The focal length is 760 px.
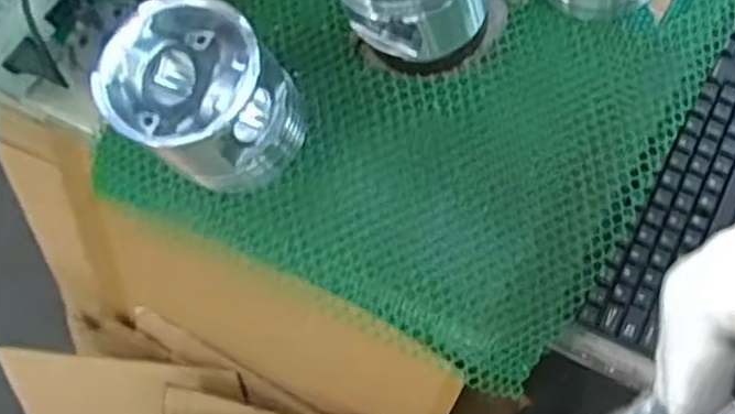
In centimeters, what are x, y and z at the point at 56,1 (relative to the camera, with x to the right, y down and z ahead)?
(-23.9, -16.4, 73.5)

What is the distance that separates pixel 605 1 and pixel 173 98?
33.9cm

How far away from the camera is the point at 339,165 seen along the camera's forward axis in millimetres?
644

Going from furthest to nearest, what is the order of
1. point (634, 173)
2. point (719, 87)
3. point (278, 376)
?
1. point (278, 376)
2. point (719, 87)
3. point (634, 173)

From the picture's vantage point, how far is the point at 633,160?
0.59 metres

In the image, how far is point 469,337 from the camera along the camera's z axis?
57.8 cm

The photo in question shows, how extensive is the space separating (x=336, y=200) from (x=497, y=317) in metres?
0.16

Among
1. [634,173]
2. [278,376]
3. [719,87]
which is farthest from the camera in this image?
[278,376]

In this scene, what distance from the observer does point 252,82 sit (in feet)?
1.90

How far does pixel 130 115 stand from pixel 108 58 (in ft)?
0.13

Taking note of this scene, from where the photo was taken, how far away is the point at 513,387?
0.59m

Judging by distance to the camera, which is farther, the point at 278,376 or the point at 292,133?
the point at 278,376

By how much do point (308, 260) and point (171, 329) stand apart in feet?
1.75

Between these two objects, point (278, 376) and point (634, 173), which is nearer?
point (634, 173)

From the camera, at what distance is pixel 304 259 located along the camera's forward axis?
626 millimetres

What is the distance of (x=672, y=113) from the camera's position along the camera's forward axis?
600 millimetres

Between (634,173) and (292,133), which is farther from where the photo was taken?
(292,133)

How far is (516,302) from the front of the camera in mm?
579

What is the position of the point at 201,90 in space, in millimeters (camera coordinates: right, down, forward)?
(-112, -82, 622)

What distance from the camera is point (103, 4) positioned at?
0.72 m

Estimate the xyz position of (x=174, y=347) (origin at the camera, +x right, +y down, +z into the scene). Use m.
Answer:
(-0.243, 0.192, 1.116)

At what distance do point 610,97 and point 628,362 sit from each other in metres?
0.23

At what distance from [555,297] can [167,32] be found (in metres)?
0.34
